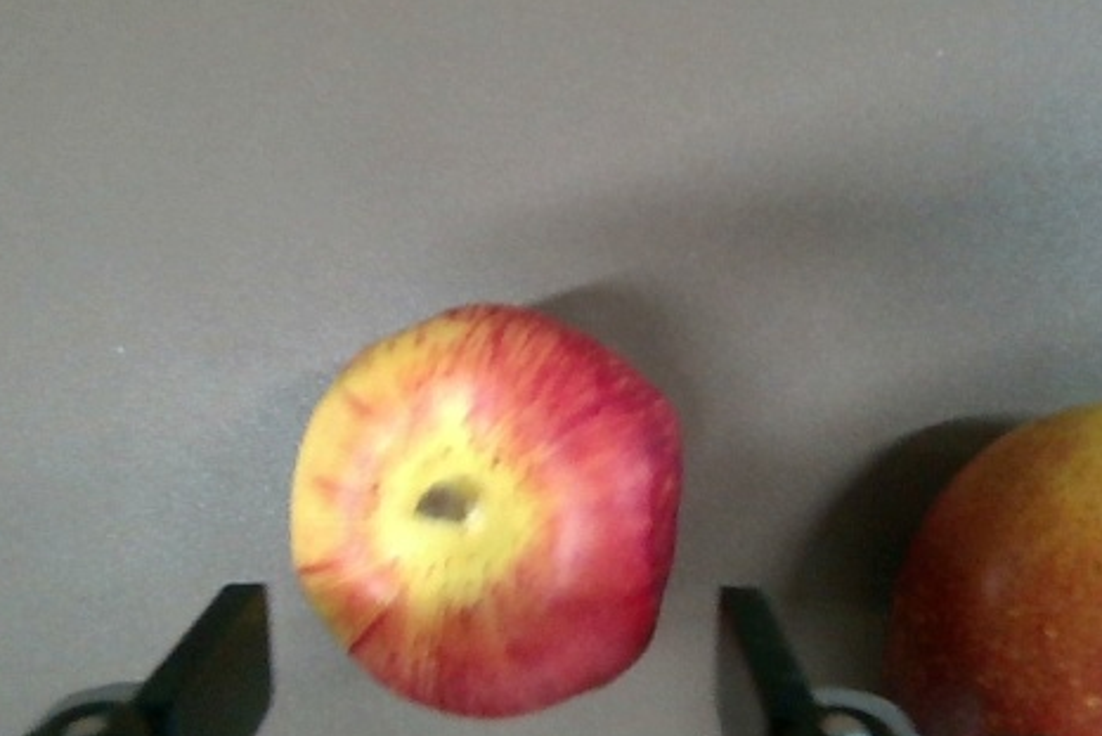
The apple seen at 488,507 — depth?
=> Roughly 14.6 centimetres.
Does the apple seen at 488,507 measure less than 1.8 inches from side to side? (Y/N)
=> N.
